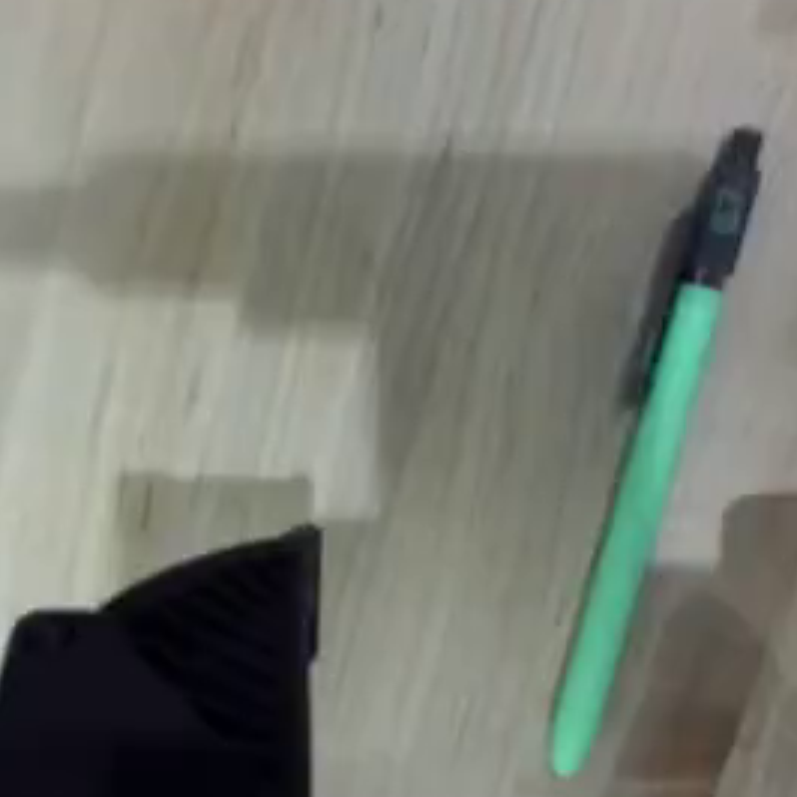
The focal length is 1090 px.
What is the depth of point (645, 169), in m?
0.240
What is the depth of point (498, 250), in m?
0.243
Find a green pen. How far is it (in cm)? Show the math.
Pixel: (642, 495)
Opposite edges: (551, 770), (736, 131)
Apparent size = √((736 − 551)² + (770 − 131)²) = 665 px
True size ≈ 14.7 cm
Depth = focal length × true size / apparent size = 1090 × 14.7 / 665 = 24.1 cm
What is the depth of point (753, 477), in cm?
24.7
